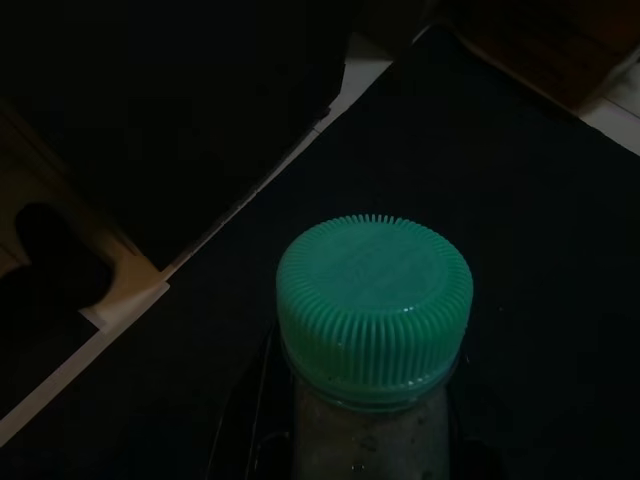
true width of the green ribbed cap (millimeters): 31
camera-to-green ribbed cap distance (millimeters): 65
